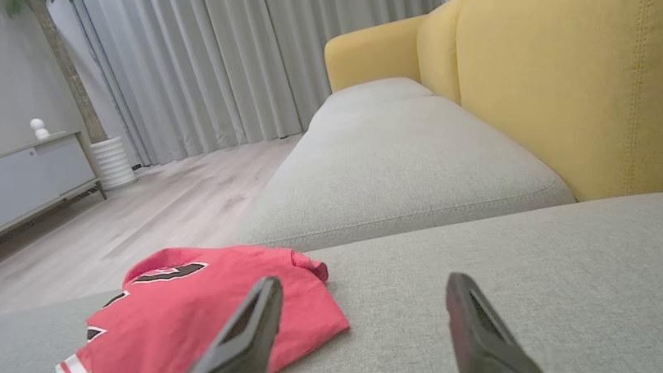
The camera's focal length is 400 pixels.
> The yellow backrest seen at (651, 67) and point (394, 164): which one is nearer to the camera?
the yellow backrest seen at (651, 67)
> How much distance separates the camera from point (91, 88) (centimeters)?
Around 354.2cm.
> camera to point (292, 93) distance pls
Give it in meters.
Depth: 3.691m.
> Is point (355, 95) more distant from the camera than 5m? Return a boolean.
False
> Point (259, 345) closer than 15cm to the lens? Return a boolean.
True
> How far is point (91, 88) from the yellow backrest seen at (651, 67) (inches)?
Roughly 153.7in.
